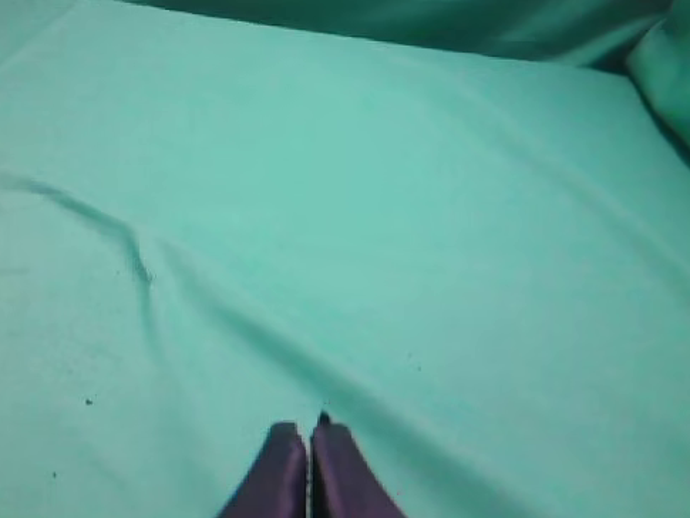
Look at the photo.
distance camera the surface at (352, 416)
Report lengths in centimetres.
approximately 29.5 centimetres
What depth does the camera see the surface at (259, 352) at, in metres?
approximately 0.318 metres
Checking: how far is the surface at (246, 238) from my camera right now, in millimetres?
approximately 390 millimetres
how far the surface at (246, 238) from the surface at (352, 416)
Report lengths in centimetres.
approximately 13.5 centimetres
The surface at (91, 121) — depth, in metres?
approximately 0.480 metres
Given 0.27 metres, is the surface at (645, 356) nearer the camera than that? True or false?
false
